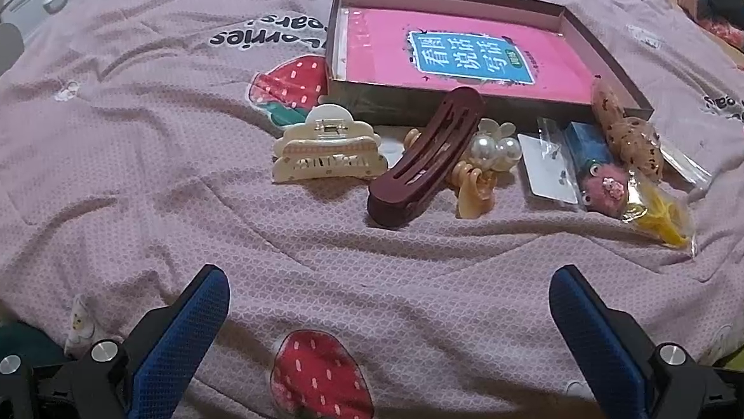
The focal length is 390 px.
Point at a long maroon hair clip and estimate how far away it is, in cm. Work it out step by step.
Pixel: (425, 156)
Edge pixels: (411, 144), (447, 175)
Span in pixels = √((447 - 411)² + (175 - 144)²) = 48 px
Actual span ≈ 3.2 cm
Depth = focal length · actual span / span in pixels = 390 · 3.2 / 48 = 26.0 cm
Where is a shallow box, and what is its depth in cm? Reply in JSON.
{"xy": [556, 60], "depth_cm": 41.8}
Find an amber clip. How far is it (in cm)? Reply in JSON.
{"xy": [473, 198], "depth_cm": 25.3}
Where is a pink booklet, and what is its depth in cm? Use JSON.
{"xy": [470, 61], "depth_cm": 38.3}
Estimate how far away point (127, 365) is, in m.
0.061
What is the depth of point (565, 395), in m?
0.173
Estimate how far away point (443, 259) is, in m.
0.224
